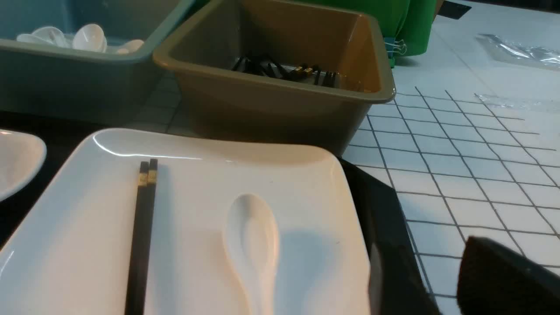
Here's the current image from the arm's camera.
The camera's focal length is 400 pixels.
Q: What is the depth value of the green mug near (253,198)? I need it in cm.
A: No green mug in view
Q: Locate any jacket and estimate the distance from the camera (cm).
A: Not found
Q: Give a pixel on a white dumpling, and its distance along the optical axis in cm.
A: Not in view
